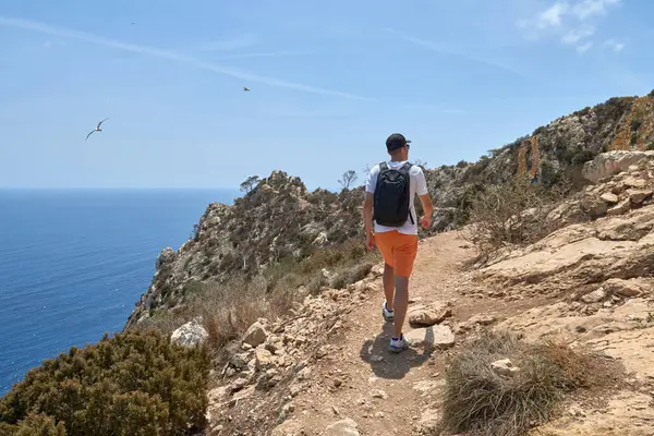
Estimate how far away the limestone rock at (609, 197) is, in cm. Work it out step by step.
Opposite edges: (602, 194), (618, 202)
Actual span ≈ 27.5 cm
Apparent span = sqrt((618 - 602)^2 + (202 - 194)^2) = 18 px
Focal length ≈ 430 px
Distance = focal length * actual span / apparent span = 430 * 27.5 / 18 = 656.9 cm
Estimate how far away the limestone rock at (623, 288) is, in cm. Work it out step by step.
Opposite edges: (602, 285), (643, 290)
Actual span ≈ 37.5 cm
Apparent span = sqrt((643 - 602)^2 + (290 - 285)^2) = 41 px
Distance = focal length * actual span / apparent span = 430 * 37.5 / 41 = 393.3 cm
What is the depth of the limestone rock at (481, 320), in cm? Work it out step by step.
Opposite edges: (468, 319), (497, 320)
Actual span ≈ 28.8 cm
Apparent span = sqrt((497 - 468)^2 + (320 - 319)^2) = 29 px
Distance = focal length * actual span / apparent span = 430 * 28.8 / 29 = 427.0 cm
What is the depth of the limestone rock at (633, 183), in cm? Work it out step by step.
Opposite edges: (622, 181), (646, 184)
Actual span ≈ 37.1 cm
Apparent span = sqrt((646 - 622)^2 + (184 - 181)^2) = 24 px
Distance = focal length * actual span / apparent span = 430 * 37.1 / 24 = 664.7 cm
